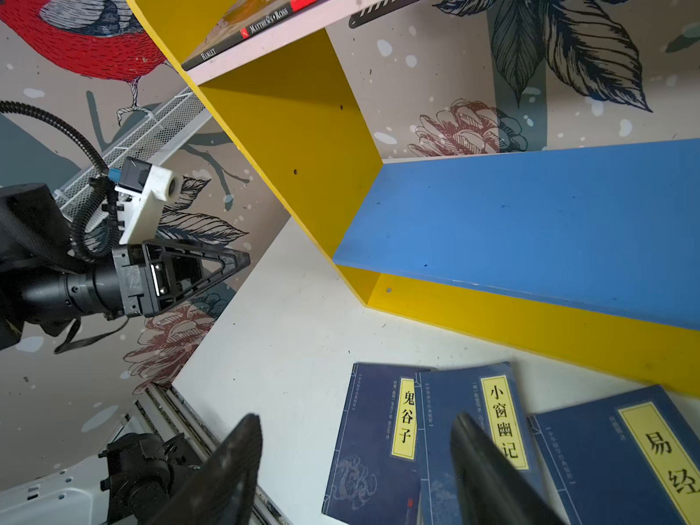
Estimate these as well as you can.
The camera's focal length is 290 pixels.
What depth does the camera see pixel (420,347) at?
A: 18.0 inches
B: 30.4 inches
A
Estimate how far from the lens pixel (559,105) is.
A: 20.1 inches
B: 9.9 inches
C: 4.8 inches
A
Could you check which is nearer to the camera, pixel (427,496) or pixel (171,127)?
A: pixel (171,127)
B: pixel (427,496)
B
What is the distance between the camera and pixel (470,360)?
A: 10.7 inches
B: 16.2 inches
B
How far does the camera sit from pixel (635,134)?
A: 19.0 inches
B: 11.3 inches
A
